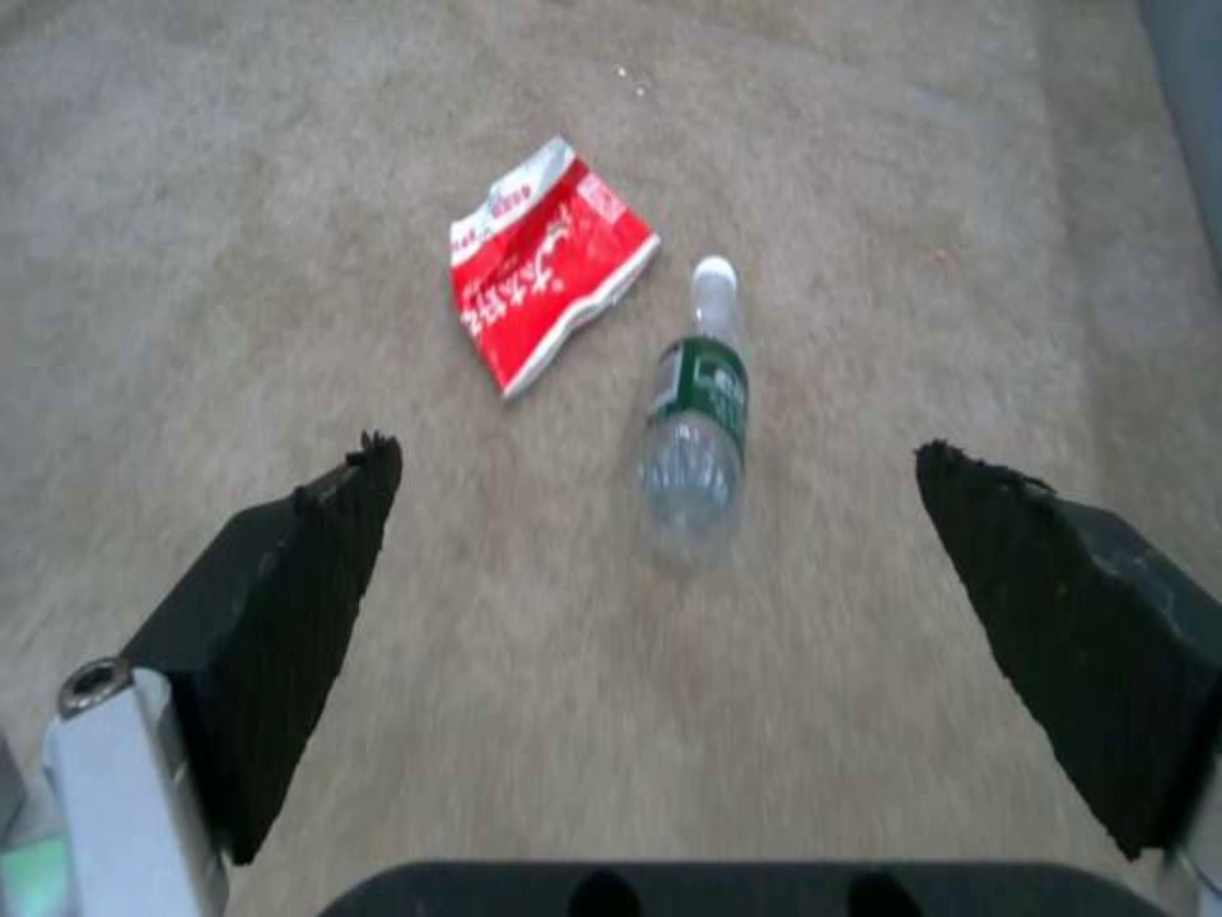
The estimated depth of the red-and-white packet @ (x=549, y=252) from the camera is 445 mm.
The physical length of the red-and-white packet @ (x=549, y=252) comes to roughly 149 mm.
